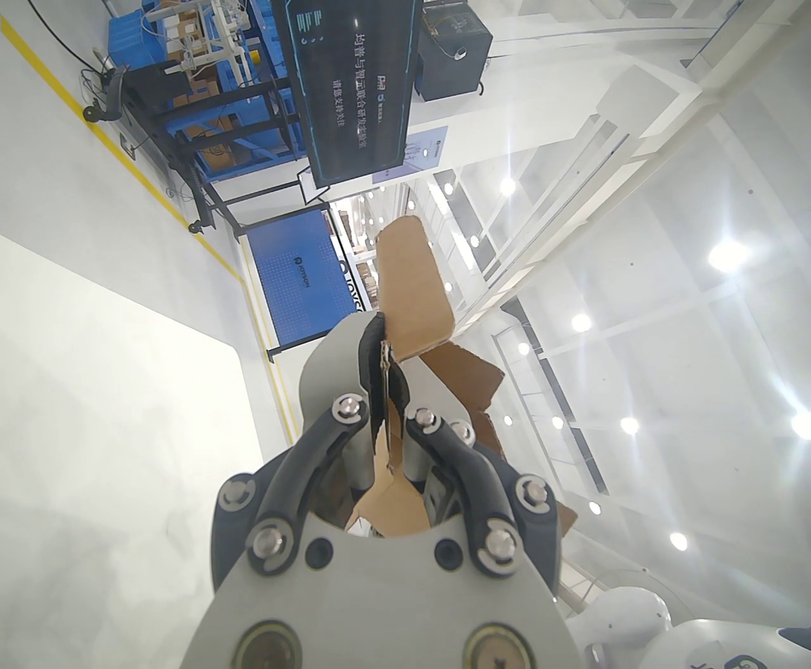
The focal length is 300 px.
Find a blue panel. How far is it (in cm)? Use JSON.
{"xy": [291, 279], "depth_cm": 327.2}
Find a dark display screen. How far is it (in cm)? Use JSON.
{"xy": [350, 88], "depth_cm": 180.2}
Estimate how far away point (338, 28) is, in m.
1.466
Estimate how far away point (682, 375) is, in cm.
359.7
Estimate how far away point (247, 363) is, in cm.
247.3
